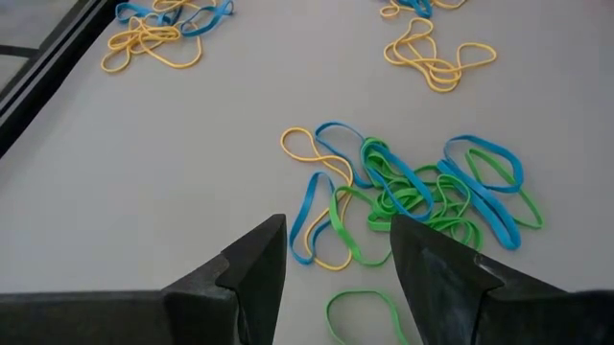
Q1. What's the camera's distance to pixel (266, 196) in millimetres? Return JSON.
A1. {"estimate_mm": 255}

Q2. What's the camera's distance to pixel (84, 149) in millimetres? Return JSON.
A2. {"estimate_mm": 285}

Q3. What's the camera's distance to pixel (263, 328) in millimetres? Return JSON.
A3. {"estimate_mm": 77}

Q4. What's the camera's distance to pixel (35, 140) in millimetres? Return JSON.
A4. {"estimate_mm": 292}

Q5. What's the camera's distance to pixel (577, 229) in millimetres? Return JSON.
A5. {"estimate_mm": 232}

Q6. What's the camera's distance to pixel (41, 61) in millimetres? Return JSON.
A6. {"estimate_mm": 322}

